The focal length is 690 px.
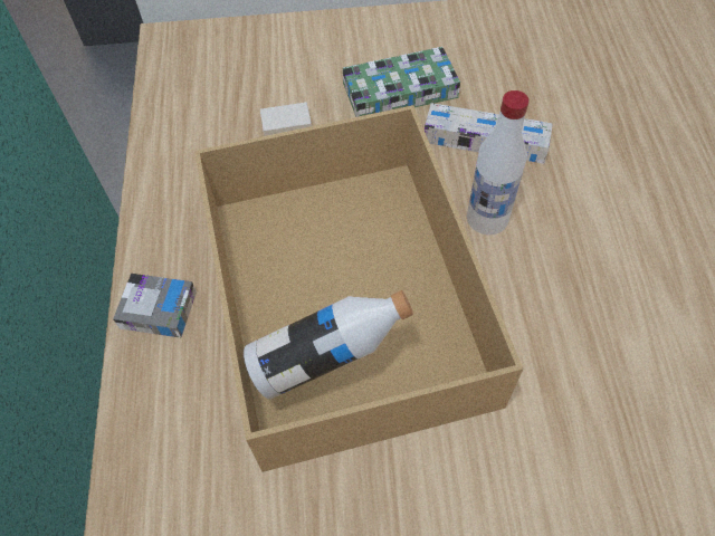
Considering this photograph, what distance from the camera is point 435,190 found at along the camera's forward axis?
910 mm

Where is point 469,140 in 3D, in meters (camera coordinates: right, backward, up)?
(0.168, -1.036, 0.191)

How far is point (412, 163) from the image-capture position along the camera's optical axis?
1001mm

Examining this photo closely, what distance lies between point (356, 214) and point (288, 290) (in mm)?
154

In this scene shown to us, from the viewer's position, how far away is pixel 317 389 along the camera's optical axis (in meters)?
0.86

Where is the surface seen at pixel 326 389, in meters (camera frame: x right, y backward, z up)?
(-0.038, -0.857, -0.150)

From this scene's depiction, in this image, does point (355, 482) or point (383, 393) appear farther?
point (383, 393)

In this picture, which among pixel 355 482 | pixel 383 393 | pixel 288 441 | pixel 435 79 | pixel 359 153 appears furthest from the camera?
pixel 435 79

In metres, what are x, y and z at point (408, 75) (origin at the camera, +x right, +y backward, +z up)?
(0.080, -1.094, 0.303)

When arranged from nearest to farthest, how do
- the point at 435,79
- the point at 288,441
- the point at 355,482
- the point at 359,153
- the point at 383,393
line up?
the point at 288,441 < the point at 355,482 < the point at 383,393 < the point at 359,153 < the point at 435,79

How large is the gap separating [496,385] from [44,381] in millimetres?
828

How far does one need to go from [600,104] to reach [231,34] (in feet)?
2.07

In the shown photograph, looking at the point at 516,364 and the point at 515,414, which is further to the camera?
the point at 515,414

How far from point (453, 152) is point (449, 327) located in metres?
0.30

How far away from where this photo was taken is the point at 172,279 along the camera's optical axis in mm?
914

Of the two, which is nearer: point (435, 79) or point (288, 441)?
point (288, 441)

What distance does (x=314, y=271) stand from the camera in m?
0.95

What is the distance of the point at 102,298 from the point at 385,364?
0.90m

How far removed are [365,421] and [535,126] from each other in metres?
0.53

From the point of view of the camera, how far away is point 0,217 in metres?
1.10

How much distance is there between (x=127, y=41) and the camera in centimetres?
248.0

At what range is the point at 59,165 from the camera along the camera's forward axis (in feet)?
4.46

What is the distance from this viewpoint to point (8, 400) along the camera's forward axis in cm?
107.3
